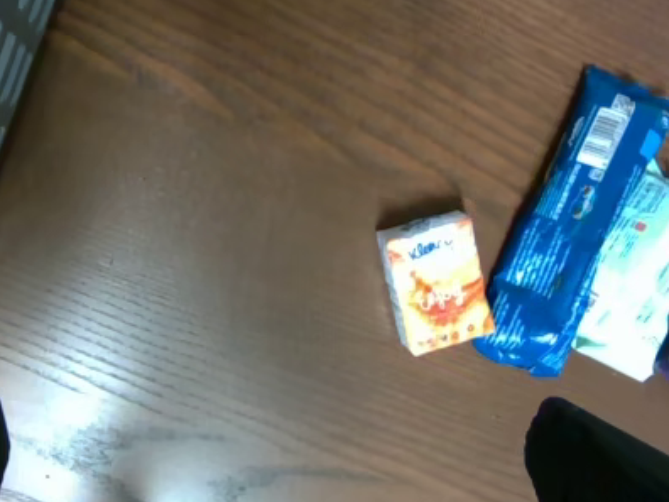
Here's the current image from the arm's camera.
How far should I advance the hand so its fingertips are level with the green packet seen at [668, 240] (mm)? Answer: ~220 mm
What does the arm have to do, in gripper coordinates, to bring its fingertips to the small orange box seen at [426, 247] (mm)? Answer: 92 mm to the right / 72 mm down / 205 mm forward
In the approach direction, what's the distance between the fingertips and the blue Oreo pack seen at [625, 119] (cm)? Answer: ~24.4 cm
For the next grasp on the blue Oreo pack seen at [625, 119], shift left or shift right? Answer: Right
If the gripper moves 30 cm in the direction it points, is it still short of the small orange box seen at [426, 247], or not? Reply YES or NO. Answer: NO
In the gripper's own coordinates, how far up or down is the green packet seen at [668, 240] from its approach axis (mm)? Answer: 75 mm down
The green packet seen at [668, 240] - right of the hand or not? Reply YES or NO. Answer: YES
